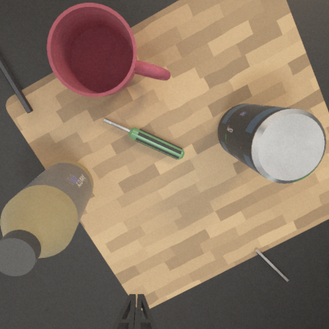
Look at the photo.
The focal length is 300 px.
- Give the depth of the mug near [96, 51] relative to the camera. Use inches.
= 13.3
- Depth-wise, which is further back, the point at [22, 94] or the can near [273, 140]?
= point at [22, 94]
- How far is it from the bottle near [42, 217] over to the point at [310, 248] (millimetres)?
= 364
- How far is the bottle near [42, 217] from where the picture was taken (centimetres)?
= 23.5
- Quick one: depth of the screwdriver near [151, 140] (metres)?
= 0.355
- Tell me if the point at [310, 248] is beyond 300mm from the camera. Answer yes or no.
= Yes
